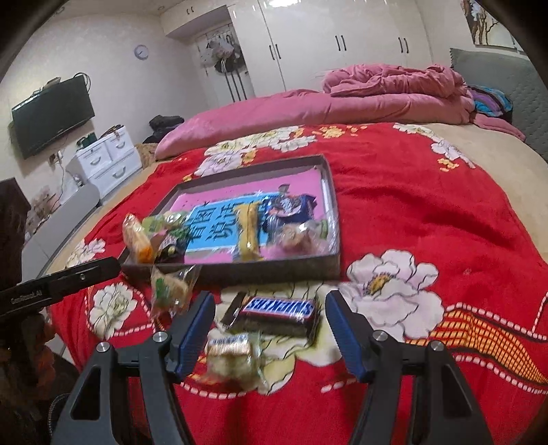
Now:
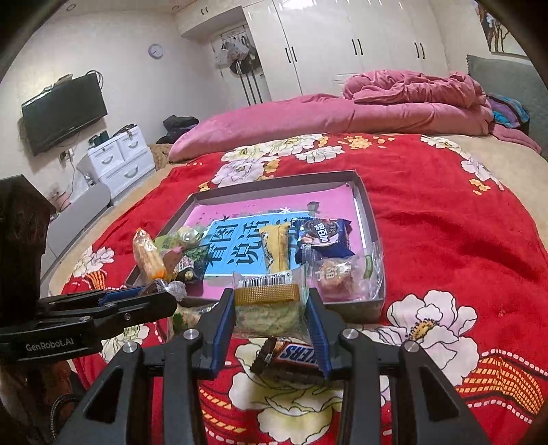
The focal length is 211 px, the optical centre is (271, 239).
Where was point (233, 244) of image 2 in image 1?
[211, 224]
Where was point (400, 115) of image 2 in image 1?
[376, 106]
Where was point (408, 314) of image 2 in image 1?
[365, 271]
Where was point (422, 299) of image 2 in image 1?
[380, 257]
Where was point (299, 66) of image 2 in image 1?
[282, 63]
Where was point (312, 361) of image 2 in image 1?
[273, 309]
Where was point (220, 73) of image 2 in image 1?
[205, 72]
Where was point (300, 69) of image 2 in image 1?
[284, 66]
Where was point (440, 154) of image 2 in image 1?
[411, 138]
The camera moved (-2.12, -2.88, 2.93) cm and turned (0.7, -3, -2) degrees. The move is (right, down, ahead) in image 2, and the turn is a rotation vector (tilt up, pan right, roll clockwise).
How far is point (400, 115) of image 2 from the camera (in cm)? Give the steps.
Match in image 1: (376, 106)
Lens distortion: too large to triangulate
Estimated depth ≈ 49.7 cm
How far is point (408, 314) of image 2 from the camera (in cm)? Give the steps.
Match in image 1: (365, 271)
Lens distortion: too large to triangulate
Estimated depth ≈ 14.1 cm
